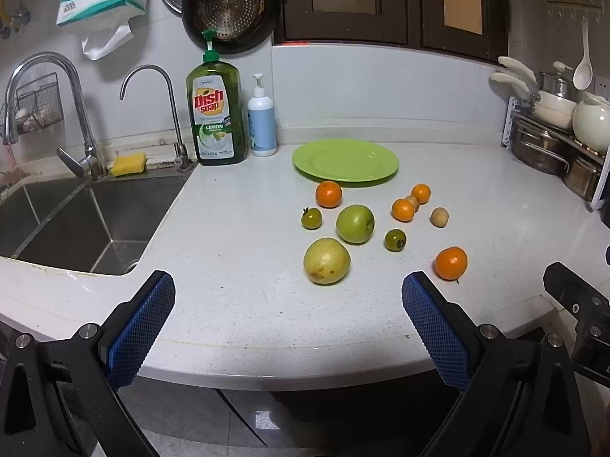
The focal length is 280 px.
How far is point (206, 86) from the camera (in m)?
0.500
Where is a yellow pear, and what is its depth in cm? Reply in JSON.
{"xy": [326, 261], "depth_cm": 27.0}
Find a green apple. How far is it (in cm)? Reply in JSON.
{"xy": [354, 223], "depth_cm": 32.7}
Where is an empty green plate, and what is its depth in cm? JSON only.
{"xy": [345, 161], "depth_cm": 56.5}
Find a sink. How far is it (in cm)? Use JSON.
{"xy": [67, 217], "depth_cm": 51.0}
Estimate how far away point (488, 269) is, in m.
0.275
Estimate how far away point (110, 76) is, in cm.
58.3
